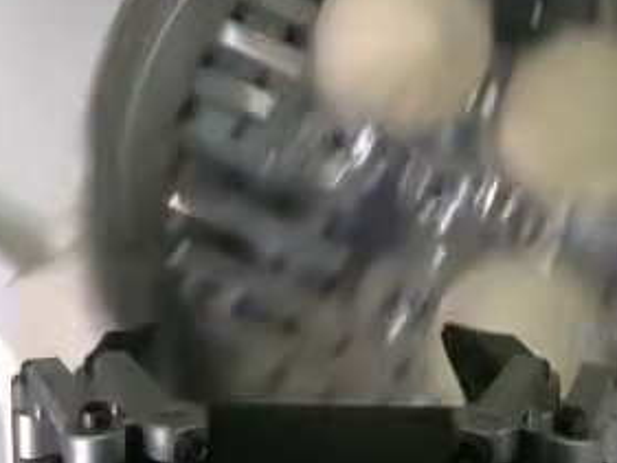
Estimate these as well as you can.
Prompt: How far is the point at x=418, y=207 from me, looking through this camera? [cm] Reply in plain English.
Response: From where the picture was taken, the point at x=418, y=207 is about 33.6 cm away.

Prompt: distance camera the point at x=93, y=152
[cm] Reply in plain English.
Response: The z-distance from the camera to the point at x=93, y=152 is 24.5 cm.

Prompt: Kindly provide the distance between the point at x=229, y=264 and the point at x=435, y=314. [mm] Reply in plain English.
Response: Measured in 3D, the distance from the point at x=229, y=264 to the point at x=435, y=314 is 98 mm.

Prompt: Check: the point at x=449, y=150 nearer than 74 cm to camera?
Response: yes

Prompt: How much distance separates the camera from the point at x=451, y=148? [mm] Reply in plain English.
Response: The estimated depth of the point at x=451, y=148 from the camera is 334 mm.

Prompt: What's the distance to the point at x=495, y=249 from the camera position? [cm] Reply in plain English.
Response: Looking through the camera, the point at x=495, y=249 is about 34.3 cm away.

